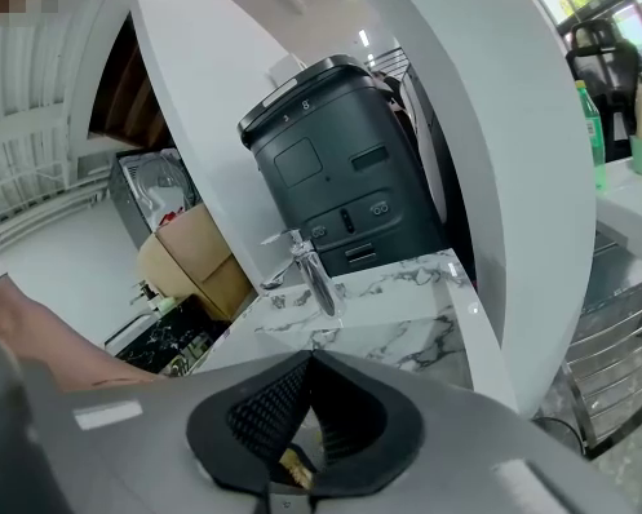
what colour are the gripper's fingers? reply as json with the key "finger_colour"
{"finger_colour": "black"}
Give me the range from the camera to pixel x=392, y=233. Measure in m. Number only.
0.627
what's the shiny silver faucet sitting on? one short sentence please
it's on a white surface with a grey marble pattern.
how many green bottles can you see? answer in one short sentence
there's one green bottle, over at the right edge.
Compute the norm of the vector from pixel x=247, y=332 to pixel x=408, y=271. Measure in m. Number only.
0.355
